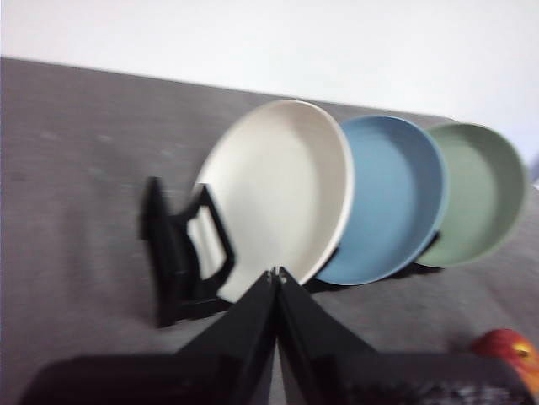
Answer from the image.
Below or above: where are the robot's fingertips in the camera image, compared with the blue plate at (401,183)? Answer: below
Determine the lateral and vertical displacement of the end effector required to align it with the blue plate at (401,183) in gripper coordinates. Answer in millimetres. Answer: right by 139 mm, down by 59 mm
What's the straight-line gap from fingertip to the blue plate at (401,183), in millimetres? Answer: 340 mm
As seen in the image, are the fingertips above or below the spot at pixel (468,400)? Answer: above
